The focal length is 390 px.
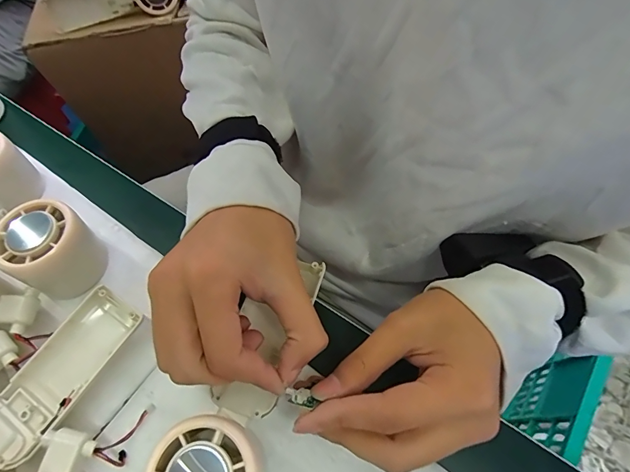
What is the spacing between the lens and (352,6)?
226mm

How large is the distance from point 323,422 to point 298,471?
2.43 inches

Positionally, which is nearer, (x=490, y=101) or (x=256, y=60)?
(x=490, y=101)

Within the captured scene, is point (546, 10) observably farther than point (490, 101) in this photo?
No

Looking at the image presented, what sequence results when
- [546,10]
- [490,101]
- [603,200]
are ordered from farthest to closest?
[603,200]
[490,101]
[546,10]

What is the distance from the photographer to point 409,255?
307 mm

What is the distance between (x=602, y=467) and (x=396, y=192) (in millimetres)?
780

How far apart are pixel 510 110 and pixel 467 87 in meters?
0.024

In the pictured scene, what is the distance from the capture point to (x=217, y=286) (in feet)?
0.614

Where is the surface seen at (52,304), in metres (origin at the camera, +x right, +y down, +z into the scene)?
(-0.192, 0.050, 0.275)

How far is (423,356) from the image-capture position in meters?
0.225

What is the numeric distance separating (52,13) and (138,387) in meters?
0.479

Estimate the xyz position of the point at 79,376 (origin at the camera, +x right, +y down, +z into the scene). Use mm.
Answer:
(-155, 92, 249)

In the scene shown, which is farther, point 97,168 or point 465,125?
point 97,168

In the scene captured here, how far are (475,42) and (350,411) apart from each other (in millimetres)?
186

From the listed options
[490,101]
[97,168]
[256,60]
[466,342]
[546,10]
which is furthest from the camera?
[97,168]

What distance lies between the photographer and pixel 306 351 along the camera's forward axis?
0.209m

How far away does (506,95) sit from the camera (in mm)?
194

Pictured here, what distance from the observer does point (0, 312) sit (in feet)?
0.799

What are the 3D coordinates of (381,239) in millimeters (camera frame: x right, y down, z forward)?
(52, 2, 318)

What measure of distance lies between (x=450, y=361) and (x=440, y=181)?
0.103m

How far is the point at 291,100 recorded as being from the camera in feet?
0.958

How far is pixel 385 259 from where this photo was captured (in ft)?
1.057
